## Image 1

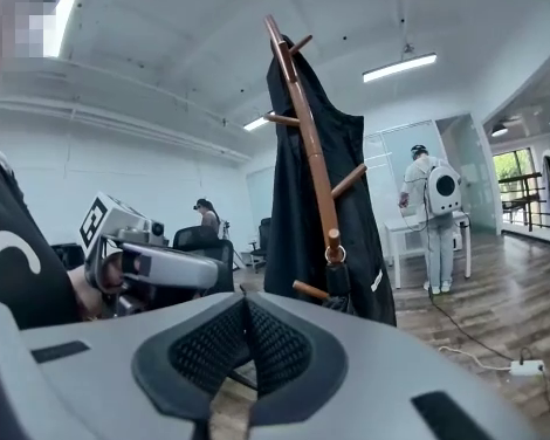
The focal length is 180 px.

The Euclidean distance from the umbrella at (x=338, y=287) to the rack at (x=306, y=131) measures 0.3m.
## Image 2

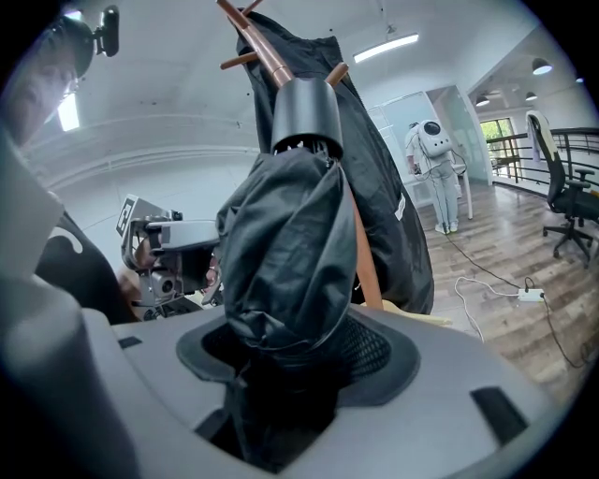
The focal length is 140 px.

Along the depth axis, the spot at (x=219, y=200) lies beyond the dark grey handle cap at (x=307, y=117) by 2.8m.
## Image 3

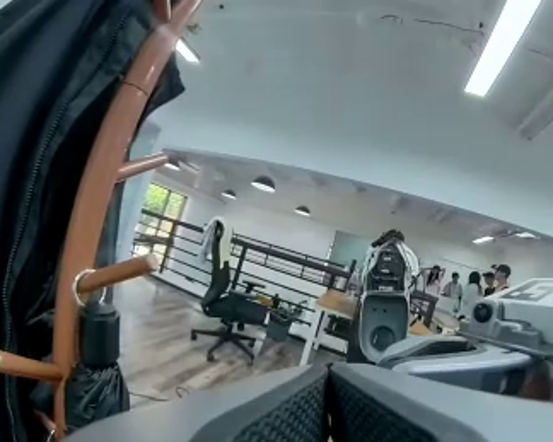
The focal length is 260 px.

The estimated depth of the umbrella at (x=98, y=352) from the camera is 0.2m.
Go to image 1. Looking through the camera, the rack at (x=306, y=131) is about 0.4m away.
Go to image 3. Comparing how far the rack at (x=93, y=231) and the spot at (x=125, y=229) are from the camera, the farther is the spot at (x=125, y=229).
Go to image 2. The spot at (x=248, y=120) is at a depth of 2.9m.
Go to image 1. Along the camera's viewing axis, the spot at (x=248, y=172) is 4.6m out.
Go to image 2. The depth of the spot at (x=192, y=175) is 2.4m.
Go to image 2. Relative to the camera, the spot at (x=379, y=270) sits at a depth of 0.2m.
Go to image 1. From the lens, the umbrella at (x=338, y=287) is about 0.3m away.
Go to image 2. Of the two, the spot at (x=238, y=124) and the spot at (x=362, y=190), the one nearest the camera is the spot at (x=362, y=190).
